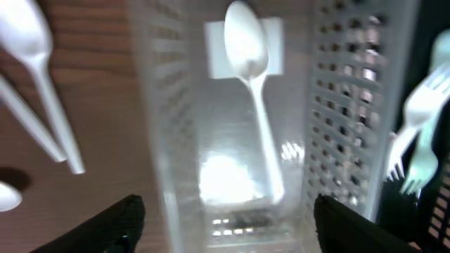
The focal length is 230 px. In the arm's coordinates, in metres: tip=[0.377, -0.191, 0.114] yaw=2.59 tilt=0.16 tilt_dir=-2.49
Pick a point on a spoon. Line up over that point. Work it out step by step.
Spoon: pixel (246, 46)
Where the gripper would land: (218, 123)
Gap right in the image ≈ 0.023 m
Gap up in the image ≈ 0.068 m
Image right, in the arm's axes = (cos(yaw), sin(yaw)) = (cos(2.59), sin(2.59)) = (-0.852, 0.524)
Image up, in the arm's axes = (-sin(yaw), cos(yaw)) = (-0.524, -0.852)
Move = gap right × image right + gap up × image up = 0.023 × (-0.852, 0.524) + 0.068 × (-0.524, -0.852) = (-0.055, -0.046) m
Goal = tip + move = (0.377, -0.191) + (-0.055, -0.046) = (0.322, -0.237) m
Distance to move = √((-0.055)² + (-0.046)²) = 0.072 m
Lined up before moving (within 0.02 m)? 0.072 ≥ 0.02, so no
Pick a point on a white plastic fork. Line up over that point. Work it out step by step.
White plastic fork: pixel (427, 99)
Where the gripper would land: (218, 123)
Gap right in the image ≈ 0.183 m
Gap up in the image ≈ 0.027 m
Image right, in the arm's axes = (cos(yaw), sin(yaw)) = (cos(2.59), sin(2.59)) = (-0.852, 0.524)
Image up, in the arm's axes = (-sin(yaw), cos(yaw)) = (-0.524, -0.852)
Move = gap right × image right + gap up × image up = 0.183 × (-0.852, 0.524) + 0.027 × (-0.524, -0.852) = (-0.170, 0.073) m
Goal = tip + move = (0.377, -0.191) + (-0.170, 0.073) = (0.207, -0.118) m
Distance to move = √((-0.170)² + 0.073²) = 0.185 m
Lined up before moving (within 0.02 m)? 0.185 ≥ 0.02, so no
